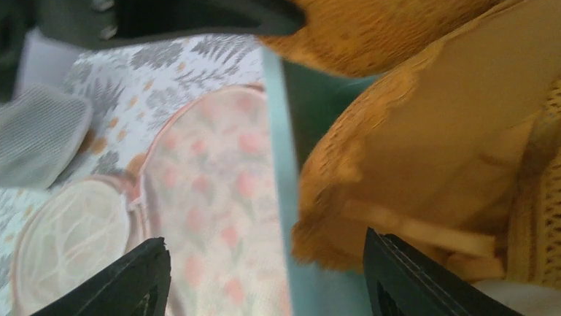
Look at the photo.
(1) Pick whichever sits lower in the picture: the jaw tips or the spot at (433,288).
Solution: the spot at (433,288)
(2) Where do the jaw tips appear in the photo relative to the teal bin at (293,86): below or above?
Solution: below
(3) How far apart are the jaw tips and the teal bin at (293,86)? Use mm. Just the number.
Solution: 97
